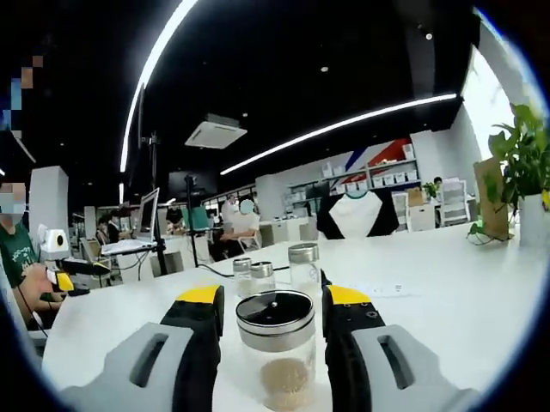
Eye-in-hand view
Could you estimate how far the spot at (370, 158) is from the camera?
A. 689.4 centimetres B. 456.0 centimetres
B

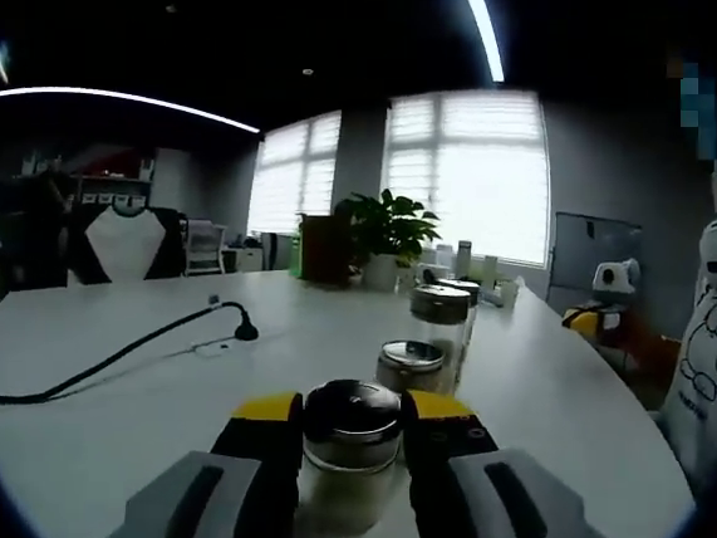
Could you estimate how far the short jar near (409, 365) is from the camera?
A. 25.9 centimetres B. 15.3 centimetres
B

